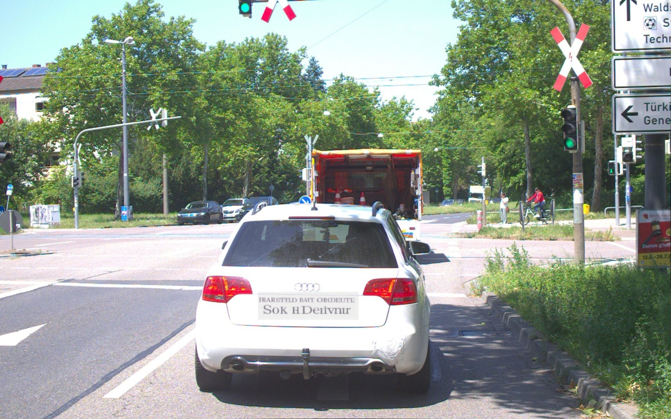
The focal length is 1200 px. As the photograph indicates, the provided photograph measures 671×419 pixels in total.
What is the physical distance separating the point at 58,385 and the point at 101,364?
51.0 inches

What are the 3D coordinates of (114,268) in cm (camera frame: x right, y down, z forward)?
(-442, 127, 2423)

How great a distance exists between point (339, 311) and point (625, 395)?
2.01 m

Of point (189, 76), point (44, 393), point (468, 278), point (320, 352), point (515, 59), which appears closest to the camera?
point (320, 352)

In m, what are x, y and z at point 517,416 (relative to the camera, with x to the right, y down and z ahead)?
(1.27, 1.45, 8.27)

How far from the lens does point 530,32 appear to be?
61.6 meters

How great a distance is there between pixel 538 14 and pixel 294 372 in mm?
64796

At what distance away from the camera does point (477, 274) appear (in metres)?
21.9

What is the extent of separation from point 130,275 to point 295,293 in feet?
46.9

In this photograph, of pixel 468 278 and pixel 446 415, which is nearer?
pixel 446 415

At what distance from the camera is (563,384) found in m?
9.70

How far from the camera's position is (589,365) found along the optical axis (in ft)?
32.1

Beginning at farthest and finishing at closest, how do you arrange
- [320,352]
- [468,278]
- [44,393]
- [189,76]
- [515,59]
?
[189,76] > [515,59] > [468,278] > [44,393] > [320,352]

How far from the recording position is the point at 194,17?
7717 cm

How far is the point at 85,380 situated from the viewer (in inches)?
380

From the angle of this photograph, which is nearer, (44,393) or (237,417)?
(237,417)

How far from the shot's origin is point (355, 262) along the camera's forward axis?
26.8 feet

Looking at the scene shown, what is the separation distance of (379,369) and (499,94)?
179ft

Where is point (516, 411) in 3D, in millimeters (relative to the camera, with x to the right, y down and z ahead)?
(1248, 1400, 8179)

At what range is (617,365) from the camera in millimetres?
9316

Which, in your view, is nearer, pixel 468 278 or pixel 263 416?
pixel 263 416

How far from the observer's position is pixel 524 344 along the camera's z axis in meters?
12.3

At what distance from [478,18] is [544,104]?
998 centimetres
